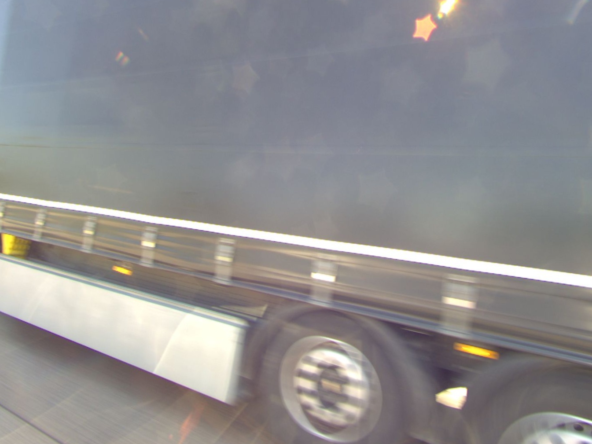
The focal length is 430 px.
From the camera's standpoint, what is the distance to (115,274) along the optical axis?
14.7 ft

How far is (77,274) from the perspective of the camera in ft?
14.7

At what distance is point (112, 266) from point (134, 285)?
0.42 m

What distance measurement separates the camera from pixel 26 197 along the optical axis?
4442 mm

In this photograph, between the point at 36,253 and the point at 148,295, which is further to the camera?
the point at 36,253

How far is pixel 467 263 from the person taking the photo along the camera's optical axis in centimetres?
215

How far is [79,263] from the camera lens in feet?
15.4

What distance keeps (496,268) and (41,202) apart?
411 cm

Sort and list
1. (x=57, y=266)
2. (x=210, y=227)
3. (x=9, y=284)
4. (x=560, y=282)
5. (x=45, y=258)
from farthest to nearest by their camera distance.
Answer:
1. (x=45, y=258)
2. (x=9, y=284)
3. (x=57, y=266)
4. (x=210, y=227)
5. (x=560, y=282)

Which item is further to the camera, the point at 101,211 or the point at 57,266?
the point at 57,266

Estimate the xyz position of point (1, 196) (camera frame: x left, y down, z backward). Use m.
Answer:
(3.21, -0.27, -4.73)

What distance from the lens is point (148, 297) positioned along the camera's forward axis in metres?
3.97

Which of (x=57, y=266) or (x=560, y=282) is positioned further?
(x=57, y=266)

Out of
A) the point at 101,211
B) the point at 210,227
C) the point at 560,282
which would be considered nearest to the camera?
the point at 560,282

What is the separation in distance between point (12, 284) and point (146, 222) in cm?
247

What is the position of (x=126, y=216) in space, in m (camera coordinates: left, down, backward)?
(1.40, -0.04, -3.60)

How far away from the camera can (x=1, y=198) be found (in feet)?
15.5

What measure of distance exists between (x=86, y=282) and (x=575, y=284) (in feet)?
12.3

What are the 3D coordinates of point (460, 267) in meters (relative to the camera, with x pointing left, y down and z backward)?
(-0.82, 0.22, -2.16)

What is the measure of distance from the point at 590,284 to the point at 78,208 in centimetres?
388

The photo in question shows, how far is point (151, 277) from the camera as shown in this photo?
4173 mm

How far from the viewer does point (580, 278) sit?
1893 millimetres

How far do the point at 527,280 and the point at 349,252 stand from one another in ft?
2.97
